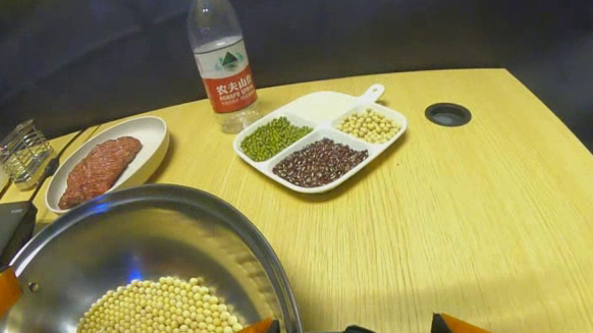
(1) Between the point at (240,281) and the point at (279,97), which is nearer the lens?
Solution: point at (240,281)
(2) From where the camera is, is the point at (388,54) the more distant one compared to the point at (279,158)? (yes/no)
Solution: yes
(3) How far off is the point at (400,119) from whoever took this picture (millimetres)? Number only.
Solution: 330
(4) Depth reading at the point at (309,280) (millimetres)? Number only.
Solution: 218
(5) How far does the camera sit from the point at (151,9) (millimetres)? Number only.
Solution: 446
